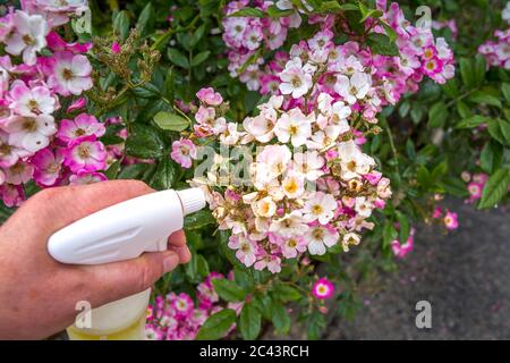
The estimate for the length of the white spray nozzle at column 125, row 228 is 108 millimetres.
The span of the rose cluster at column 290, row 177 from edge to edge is 151 millimetres.
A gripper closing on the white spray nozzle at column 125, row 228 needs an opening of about 37 millimetres.
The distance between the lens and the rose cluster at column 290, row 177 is 575 millimetres.
